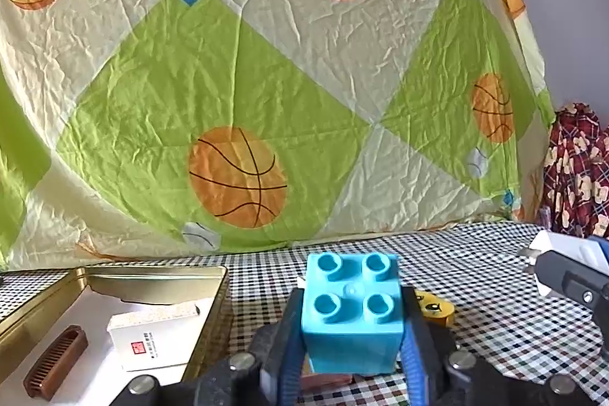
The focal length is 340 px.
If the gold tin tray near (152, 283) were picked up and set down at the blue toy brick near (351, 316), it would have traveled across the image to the right.
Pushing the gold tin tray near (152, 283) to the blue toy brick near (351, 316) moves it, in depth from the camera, closer
